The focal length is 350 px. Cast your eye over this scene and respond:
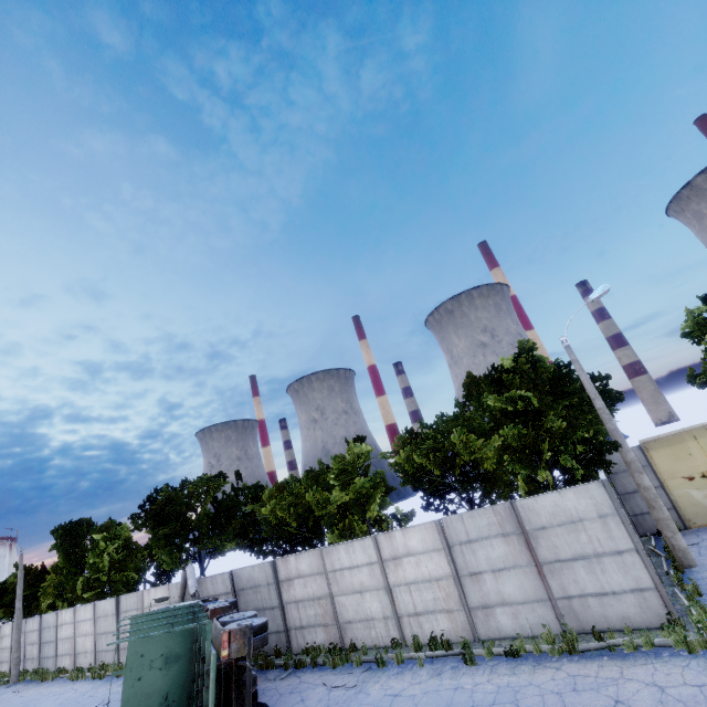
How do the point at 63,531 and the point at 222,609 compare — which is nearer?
the point at 222,609

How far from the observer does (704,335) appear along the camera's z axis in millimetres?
27078

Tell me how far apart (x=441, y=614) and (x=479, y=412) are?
29.2ft

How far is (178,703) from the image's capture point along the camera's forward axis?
1283 cm

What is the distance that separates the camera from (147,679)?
41.9 ft

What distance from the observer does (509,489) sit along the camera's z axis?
42.8ft

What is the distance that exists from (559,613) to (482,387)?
10.9 metres

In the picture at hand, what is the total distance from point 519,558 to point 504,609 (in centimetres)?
167

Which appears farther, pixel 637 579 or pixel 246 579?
pixel 246 579

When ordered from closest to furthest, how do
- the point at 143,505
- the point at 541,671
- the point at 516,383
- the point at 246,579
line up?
the point at 541,671
the point at 516,383
the point at 246,579
the point at 143,505

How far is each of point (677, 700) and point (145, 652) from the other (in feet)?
52.2

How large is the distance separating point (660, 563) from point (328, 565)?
1251 centimetres

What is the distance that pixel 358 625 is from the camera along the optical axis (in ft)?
45.1

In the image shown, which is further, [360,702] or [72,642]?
[72,642]

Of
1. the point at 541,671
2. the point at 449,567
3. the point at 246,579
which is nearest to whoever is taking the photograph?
the point at 541,671

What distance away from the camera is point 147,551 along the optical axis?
3259 cm

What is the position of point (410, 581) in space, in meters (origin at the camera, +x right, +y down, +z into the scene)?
(2.09, 8.38, 12.98)

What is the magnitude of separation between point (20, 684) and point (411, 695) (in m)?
32.3

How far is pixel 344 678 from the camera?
11.8m

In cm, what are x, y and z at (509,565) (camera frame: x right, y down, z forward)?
(509, 688, 1150)

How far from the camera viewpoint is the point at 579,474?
12531 mm

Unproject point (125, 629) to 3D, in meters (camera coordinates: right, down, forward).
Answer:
(-14.10, 17.03, 21.84)

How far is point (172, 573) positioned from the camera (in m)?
31.7
